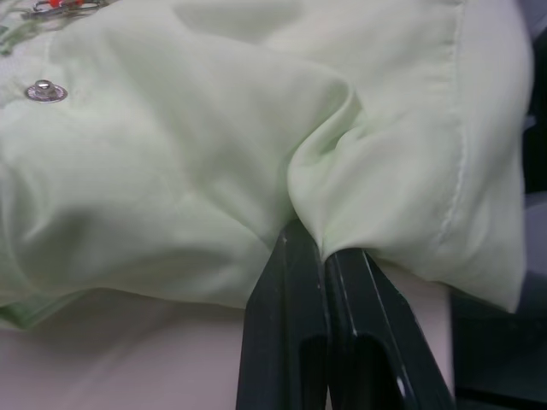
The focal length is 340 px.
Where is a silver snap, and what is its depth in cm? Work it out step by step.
Location: (44, 90)
Opposite edges: (25, 90), (66, 90)
Apparent size = 66 - 25 = 41 px
True size ≈ 1.2 cm
Depth = focal length × true size / apparent size = 340 × 1.2 / 41 = 10.0 cm
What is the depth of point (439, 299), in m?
0.09
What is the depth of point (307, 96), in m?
0.09
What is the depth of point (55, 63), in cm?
10.9
